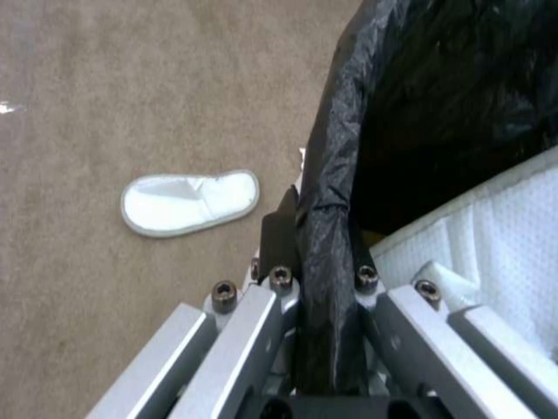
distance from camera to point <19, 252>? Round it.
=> I'd say 51 cm.
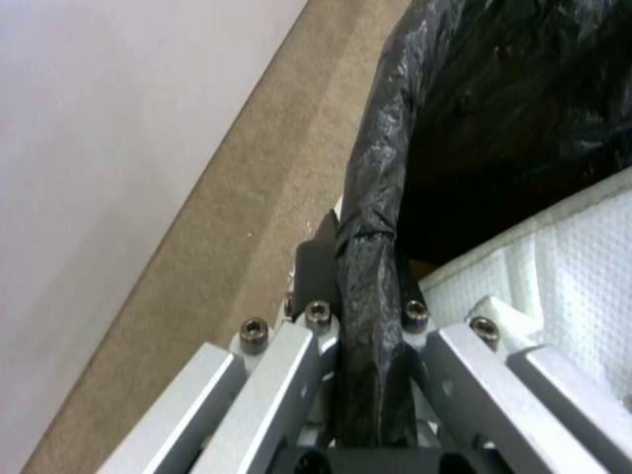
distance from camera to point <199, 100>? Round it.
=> I'd say 51 cm.
